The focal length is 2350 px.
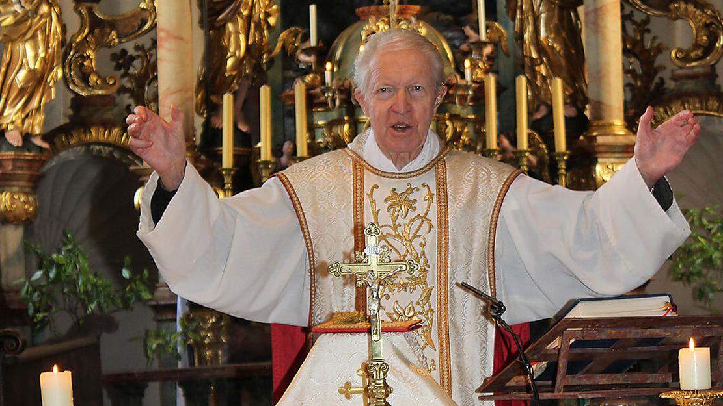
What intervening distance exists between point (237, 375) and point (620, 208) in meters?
5.49

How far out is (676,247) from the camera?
6.96 metres

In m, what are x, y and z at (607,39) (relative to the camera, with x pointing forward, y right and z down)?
(12.60, 1.32, -0.88)

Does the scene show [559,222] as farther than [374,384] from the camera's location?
Yes

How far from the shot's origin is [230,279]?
724cm

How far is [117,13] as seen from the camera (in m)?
13.4

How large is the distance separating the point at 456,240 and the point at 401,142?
40 centimetres

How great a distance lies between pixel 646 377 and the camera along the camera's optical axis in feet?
20.4

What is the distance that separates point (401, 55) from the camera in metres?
7.33

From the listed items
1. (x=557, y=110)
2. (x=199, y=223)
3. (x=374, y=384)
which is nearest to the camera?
(x=374, y=384)

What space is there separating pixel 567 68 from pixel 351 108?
4.27 feet

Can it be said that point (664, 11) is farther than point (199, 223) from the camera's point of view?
Yes

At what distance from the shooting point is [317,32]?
44.7 feet

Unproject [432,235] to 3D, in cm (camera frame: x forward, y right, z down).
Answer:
(781, 24, 11)

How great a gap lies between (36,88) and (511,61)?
274cm

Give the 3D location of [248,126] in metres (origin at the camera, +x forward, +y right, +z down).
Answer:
(13.27, -0.64, -0.43)

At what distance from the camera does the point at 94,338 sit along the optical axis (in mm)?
12923

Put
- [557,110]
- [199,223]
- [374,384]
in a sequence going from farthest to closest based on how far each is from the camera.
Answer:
1. [557,110]
2. [199,223]
3. [374,384]

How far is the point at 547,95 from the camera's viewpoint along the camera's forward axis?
1317 centimetres

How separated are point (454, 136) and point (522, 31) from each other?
92 cm

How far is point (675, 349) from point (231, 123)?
573 centimetres

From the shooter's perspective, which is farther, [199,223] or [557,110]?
[557,110]

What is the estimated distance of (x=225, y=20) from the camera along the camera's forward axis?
1321 centimetres
